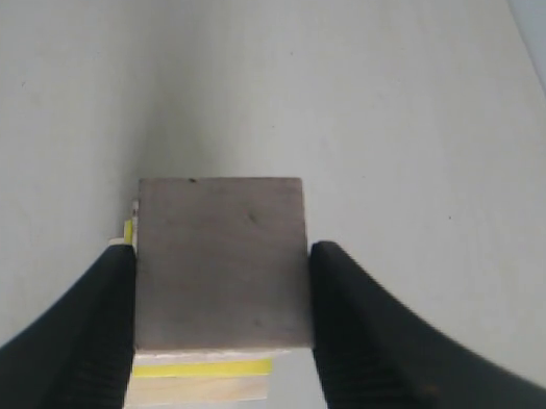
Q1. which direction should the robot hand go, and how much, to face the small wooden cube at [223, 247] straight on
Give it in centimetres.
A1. About 0.0 cm to the right and 1.1 cm up.

